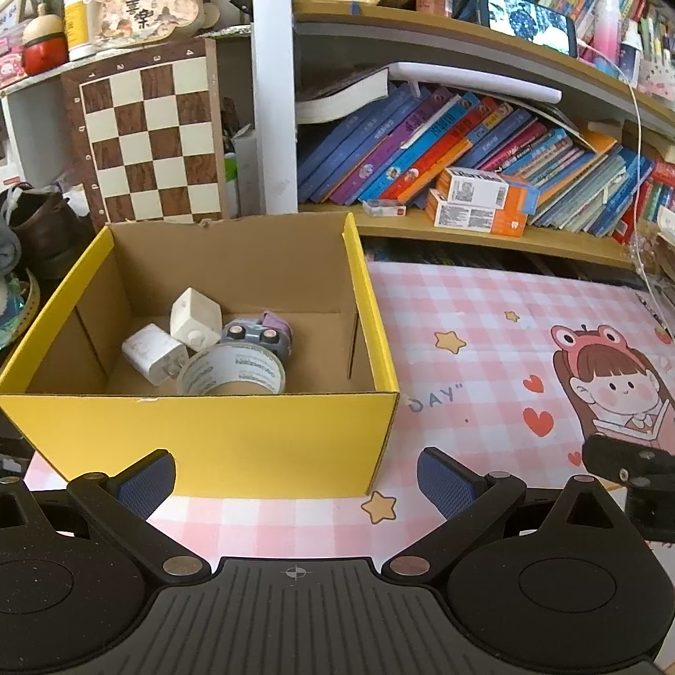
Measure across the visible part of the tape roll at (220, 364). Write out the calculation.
Actual size ≈ 7.9 cm
Opposite edges: (182, 370), (282, 367)
Apparent size = √((282 - 182)² + (370 - 367)²) = 100 px
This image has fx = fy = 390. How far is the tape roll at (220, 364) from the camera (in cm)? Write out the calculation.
Depth = focal length × actual size / apparent size = 390 × 7.9 / 100 = 30.8 cm
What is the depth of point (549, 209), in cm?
49.8
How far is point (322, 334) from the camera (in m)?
0.386
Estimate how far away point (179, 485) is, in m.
0.250
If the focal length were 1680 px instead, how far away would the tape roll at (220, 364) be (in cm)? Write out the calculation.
Depth = focal length × actual size / apparent size = 1680 × 7.9 / 100 = 132.7 cm
